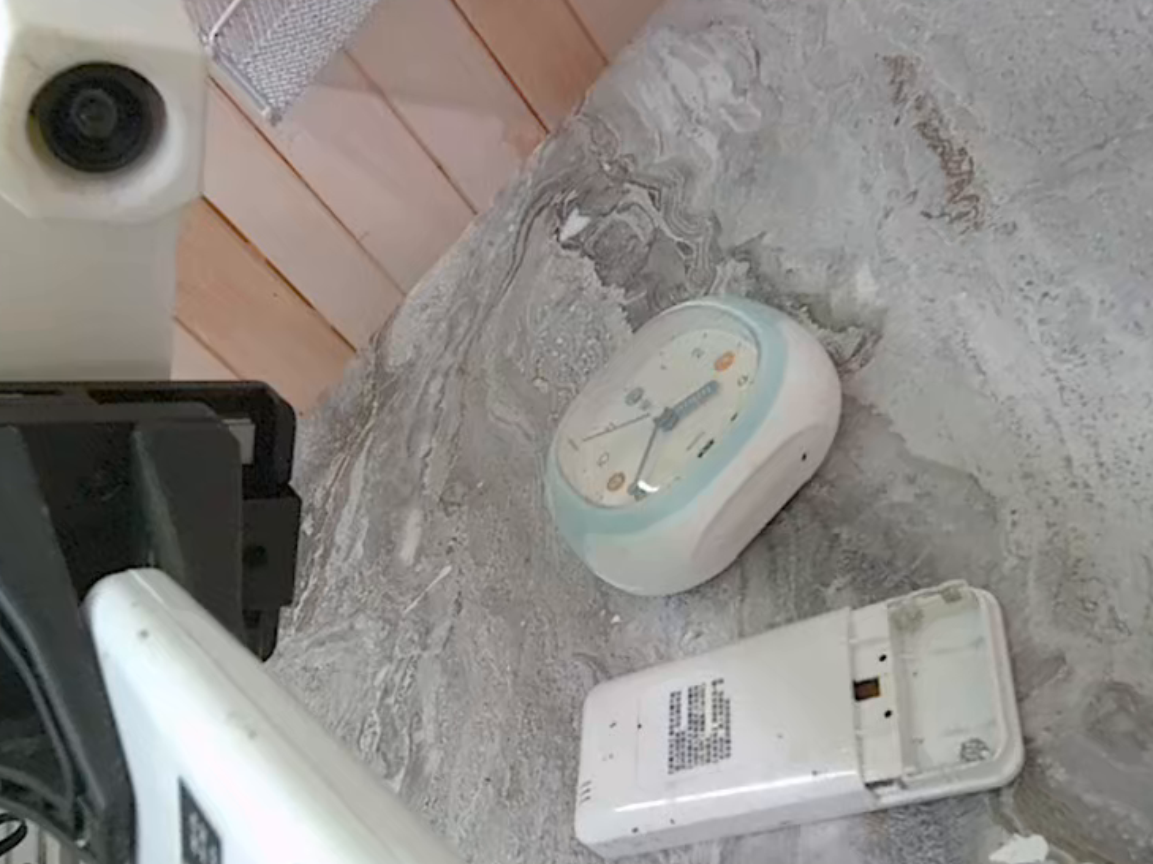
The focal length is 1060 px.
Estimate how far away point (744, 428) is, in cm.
33.8
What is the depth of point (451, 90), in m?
0.671
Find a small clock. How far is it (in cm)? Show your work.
Location: (690, 442)
Edge pixels: (580, 556), (799, 323)
Size in the image = sqrt((799 - 580)^2 + (556 - 323)^2) = 320 px
Physical size: about 10.2 cm
Depth = focal length * physical size / size in the image = 1060 * 10.2 / 320 = 33.8 cm
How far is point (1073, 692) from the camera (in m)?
0.263
